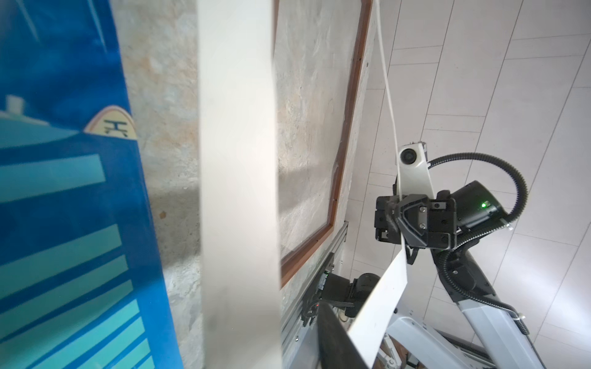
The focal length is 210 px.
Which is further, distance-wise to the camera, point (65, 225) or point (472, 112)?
point (472, 112)

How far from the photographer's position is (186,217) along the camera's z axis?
125 mm

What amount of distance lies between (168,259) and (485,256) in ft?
2.689

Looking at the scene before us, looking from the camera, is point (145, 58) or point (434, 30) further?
point (434, 30)

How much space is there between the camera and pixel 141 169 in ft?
0.315

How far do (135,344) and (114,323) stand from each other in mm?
21

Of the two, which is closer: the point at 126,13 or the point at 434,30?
the point at 126,13

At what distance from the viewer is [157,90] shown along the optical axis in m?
0.096

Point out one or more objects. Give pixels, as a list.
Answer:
- mat (238, 191)

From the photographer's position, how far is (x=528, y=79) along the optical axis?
50.2cm

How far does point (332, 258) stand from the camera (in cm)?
55.4

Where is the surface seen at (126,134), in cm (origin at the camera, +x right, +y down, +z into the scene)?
(-6.8, -2.4, 8.8)

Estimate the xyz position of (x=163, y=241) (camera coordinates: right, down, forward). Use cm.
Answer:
(-6.8, 2.4, 11.4)

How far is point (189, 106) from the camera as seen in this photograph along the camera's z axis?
0.112 meters

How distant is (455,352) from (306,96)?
1.718 feet

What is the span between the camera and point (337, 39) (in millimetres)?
293

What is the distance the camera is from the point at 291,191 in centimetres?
25.6

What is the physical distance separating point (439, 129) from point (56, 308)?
766 millimetres
